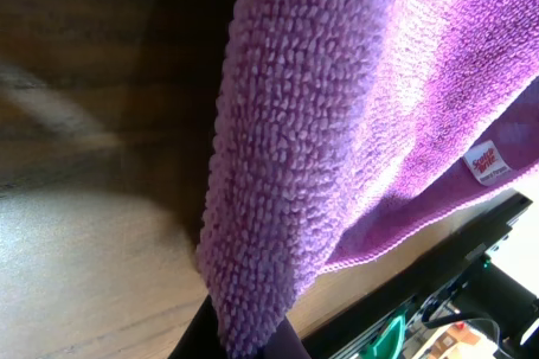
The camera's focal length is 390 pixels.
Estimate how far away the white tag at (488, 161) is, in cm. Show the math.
Real size ≈ 1.7 cm
Edge pixels: (473, 172), (499, 154)
Size in pixels = sqrt((499 - 473)^2 + (172 - 154)^2) = 32 px
Depth = focal length * real size / size in pixels = 390 * 1.7 / 32 = 20.7 cm
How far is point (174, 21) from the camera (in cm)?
7.1
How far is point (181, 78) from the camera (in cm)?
7.9
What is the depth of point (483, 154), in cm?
20.5
